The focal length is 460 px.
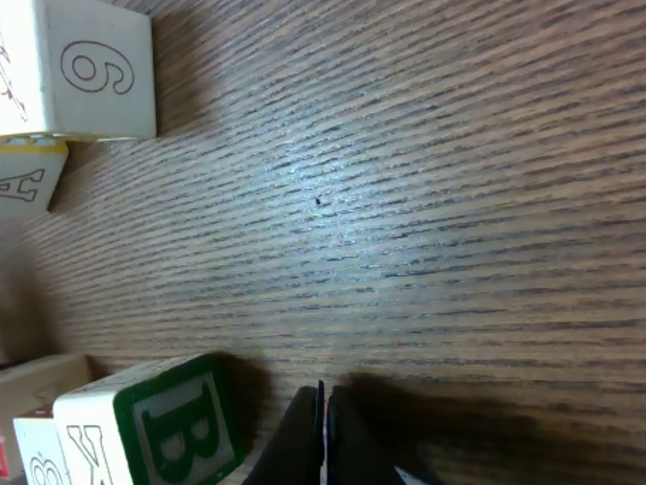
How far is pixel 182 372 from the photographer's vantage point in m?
0.11

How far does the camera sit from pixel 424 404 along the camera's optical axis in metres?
0.09

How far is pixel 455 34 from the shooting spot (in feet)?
0.24

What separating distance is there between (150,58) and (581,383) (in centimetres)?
11.6

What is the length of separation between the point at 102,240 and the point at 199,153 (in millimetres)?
55

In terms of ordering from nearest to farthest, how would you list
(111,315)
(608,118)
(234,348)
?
1. (608,118)
2. (234,348)
3. (111,315)

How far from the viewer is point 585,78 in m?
0.06

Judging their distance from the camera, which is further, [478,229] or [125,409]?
[125,409]

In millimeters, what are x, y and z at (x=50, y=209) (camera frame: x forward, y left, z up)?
(162, 96, 12)

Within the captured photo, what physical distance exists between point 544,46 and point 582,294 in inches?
1.44

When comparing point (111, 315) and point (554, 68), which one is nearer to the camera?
point (554, 68)

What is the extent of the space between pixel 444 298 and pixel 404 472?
37mm

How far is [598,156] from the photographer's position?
0.06 m

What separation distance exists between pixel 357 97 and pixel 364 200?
19 millimetres

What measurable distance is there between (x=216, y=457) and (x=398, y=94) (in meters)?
0.09

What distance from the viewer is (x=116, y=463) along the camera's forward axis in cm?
9.7

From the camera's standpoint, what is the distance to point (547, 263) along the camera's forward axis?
0.07m

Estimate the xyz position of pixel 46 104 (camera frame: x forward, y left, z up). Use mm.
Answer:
(96, 58, 29)

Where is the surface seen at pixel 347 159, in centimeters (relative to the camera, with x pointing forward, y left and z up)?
(8.8, -0.5, 1.6)

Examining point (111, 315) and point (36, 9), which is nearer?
point (36, 9)

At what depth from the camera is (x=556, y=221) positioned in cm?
6.8

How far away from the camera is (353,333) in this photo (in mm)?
92

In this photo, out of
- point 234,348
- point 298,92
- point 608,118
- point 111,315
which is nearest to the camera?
point 608,118
